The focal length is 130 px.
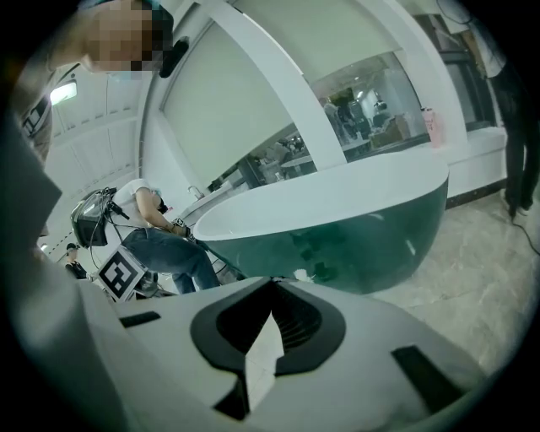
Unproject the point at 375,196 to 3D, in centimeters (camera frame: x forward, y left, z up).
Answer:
(63.0, -62.0, 11.1)

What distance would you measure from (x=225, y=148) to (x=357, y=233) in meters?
1.405

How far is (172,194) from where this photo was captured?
2048mm

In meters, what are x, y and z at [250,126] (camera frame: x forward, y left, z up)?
(0.995, 0.183, 0.792)

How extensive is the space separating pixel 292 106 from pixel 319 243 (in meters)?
0.850

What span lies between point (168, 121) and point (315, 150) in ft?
7.381

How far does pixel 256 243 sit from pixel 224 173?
4.522ft

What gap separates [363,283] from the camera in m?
0.422

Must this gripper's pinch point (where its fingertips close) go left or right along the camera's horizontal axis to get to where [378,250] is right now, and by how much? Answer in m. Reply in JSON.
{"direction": "right", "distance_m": 0.319}

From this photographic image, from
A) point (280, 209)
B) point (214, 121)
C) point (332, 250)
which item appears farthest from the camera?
point (214, 121)

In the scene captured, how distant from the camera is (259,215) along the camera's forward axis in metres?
1.026

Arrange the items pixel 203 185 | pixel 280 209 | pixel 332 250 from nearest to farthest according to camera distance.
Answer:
pixel 332 250
pixel 280 209
pixel 203 185

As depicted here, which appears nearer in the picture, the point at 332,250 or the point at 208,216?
the point at 332,250

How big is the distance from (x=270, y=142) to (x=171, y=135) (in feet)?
5.424

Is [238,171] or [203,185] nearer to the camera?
[238,171]

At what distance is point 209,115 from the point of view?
3.569 ft

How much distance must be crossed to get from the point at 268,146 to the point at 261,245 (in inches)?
41.32

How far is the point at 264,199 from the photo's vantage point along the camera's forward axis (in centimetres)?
102.6

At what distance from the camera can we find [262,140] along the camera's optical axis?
1028 mm

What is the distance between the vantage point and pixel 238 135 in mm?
1096

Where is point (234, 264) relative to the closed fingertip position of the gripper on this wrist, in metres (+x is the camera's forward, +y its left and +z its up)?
(0.443, 0.157, -0.175)

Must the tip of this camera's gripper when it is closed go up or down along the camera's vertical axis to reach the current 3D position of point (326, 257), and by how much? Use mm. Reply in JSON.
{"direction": "down", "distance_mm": 80}

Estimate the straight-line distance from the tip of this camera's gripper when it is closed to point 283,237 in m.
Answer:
0.257

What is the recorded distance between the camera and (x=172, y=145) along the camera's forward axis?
1470 mm

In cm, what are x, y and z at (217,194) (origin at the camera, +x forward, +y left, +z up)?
(111.3, 49.2, 18.8)

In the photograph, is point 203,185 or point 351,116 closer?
point 351,116

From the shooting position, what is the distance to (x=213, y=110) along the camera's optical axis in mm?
1045
